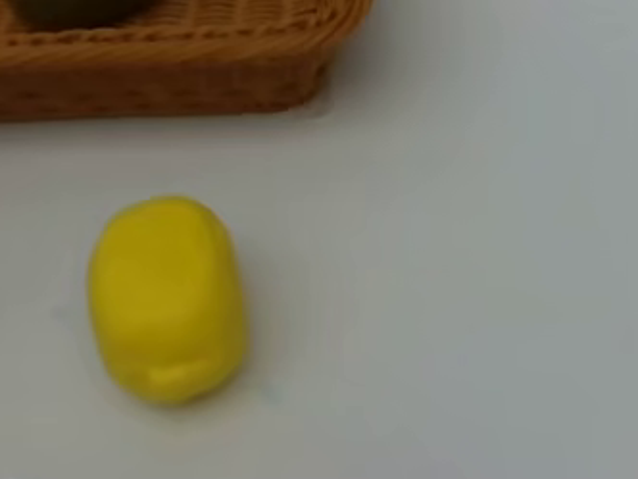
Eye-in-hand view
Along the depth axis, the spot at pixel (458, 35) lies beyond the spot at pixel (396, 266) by 88 mm.
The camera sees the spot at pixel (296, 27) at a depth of 498 mm.
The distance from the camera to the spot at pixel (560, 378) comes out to 439 mm.
